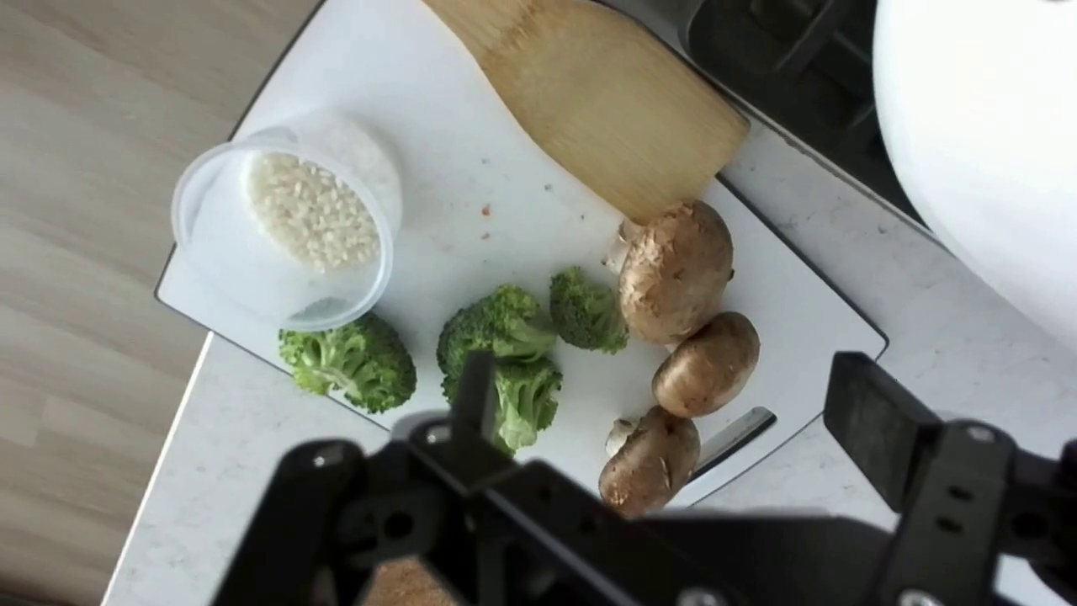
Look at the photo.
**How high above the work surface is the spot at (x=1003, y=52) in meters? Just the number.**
0.130

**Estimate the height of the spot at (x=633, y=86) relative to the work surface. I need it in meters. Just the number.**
0.018

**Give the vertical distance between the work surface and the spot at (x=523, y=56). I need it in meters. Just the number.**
0.020

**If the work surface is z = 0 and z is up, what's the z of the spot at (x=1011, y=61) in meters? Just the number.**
0.132

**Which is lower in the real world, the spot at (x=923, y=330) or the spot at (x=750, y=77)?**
spot at (x=923, y=330)

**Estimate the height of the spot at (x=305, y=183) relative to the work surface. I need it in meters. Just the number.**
0.035

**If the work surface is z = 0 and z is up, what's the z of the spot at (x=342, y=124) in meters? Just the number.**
0.030

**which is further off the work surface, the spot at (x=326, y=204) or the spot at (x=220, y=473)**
spot at (x=326, y=204)

